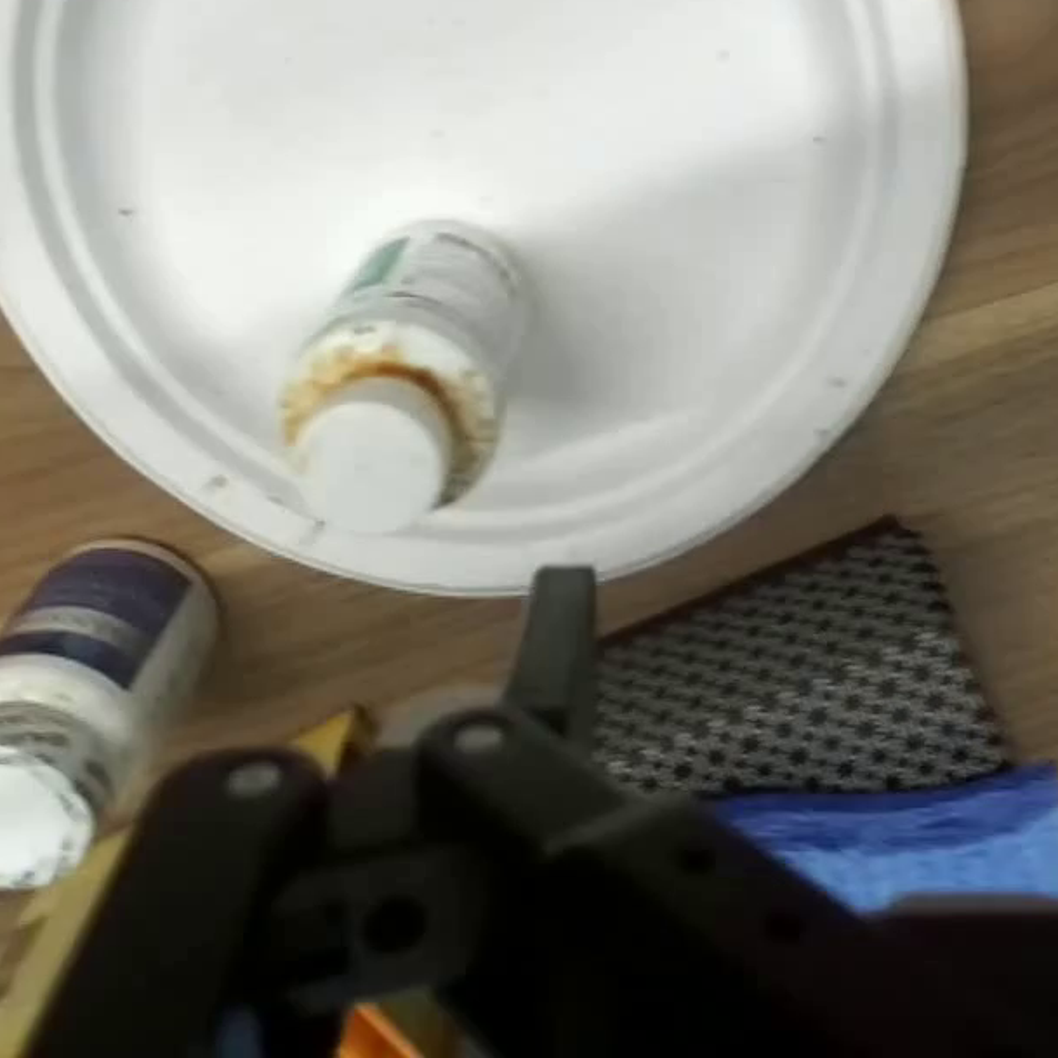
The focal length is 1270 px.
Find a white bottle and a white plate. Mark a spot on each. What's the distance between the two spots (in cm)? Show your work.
White bottle: pixel (390, 400), depth ≈ 22.0 cm
White plate: pixel (568, 26), depth ≈ 28.4 cm
Offset across the image ≈ 8.9 cm
Depth offset = 28.4 − 22.0 = 6.4 cm
Distance = √(offset across the image² + depth offset²) = √(8.9² + 6.4²) = 11.0 cm
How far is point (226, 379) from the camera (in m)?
0.309
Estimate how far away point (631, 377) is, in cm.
31.9
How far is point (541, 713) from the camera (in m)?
0.125
